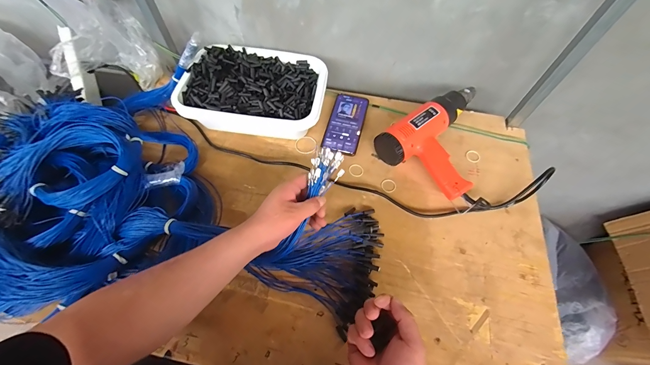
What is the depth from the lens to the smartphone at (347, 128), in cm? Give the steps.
Opposite edges: (352, 96), (337, 151)
Real span across the line of sight ≈ 12.7 cm
Span in pixels = √((352 - 337)² + (151 - 96)²) = 57 px
Focal length ≈ 280 px
Distance = focal length × real span / span in pixels = 280 × 12.7 / 57 = 62.4 cm
